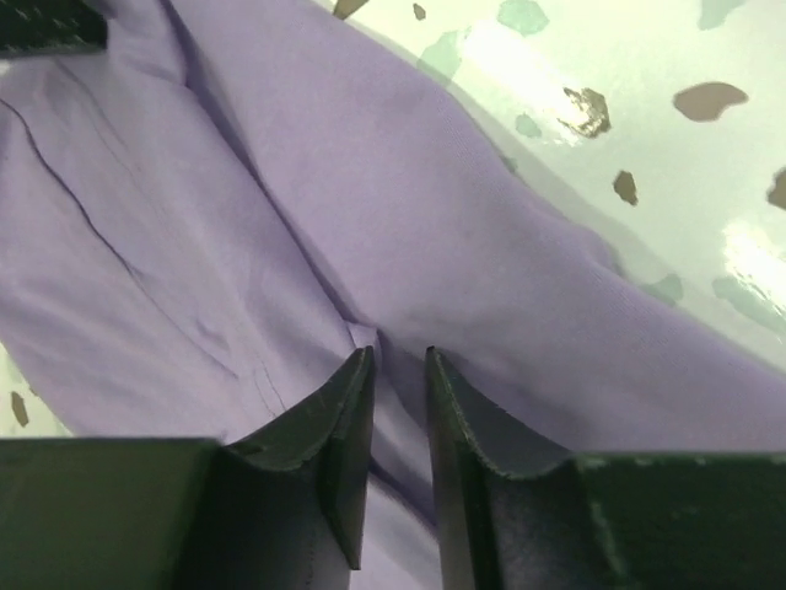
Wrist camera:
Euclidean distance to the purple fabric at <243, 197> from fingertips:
3.1 inches
